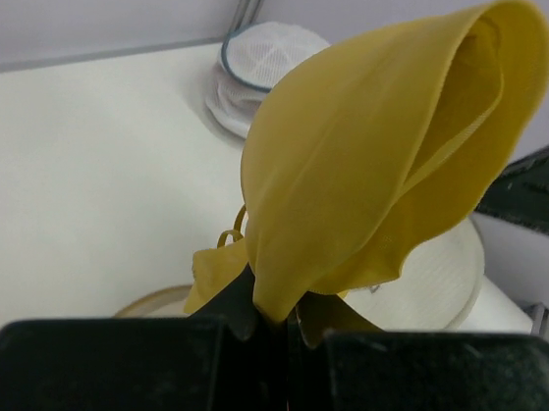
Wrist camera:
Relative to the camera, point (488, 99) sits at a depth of 9.1 cm.
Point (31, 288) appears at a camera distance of 32.7 cm.
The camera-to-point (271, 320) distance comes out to 8.1 cm.
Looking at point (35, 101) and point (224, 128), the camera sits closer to point (35, 101).
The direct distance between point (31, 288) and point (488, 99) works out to 36.4 cm.
